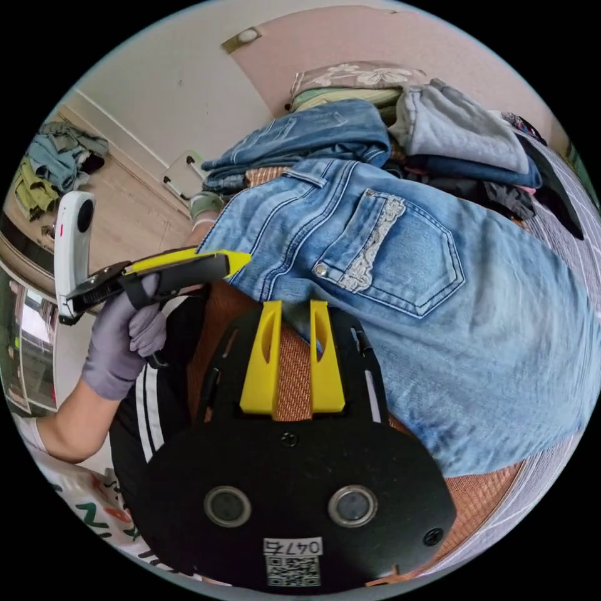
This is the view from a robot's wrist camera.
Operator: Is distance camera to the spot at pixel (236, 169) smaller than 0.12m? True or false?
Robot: False
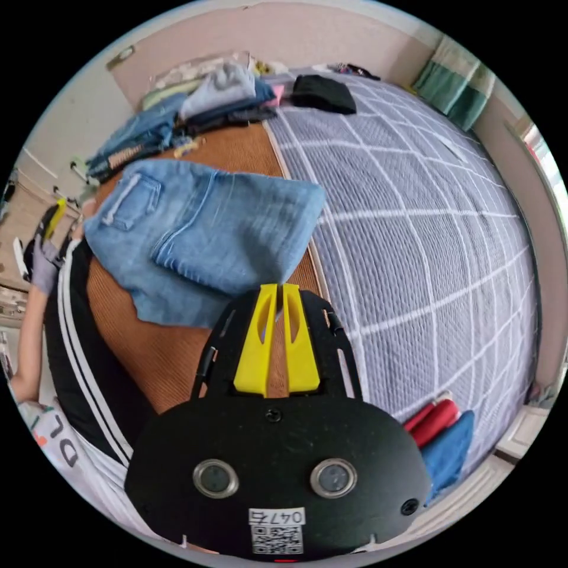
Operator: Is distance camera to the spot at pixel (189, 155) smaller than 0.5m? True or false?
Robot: True
